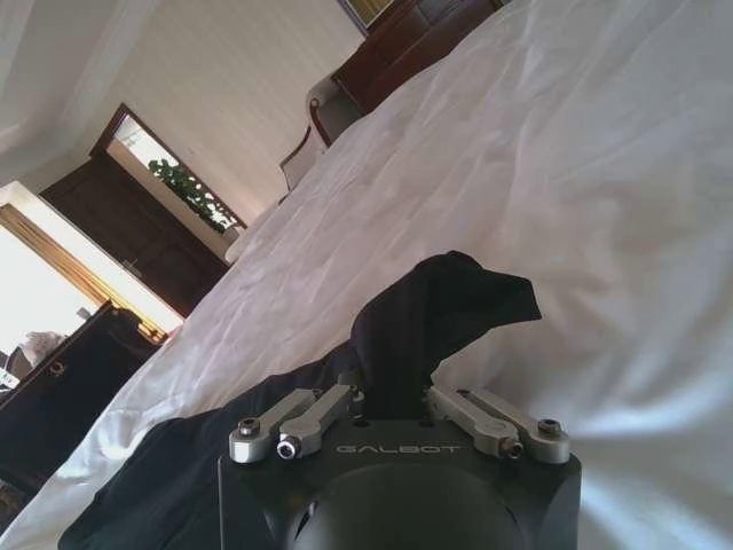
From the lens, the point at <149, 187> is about 515 cm away.
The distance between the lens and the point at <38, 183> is 449 cm.
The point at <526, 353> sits 25 cm from the camera.
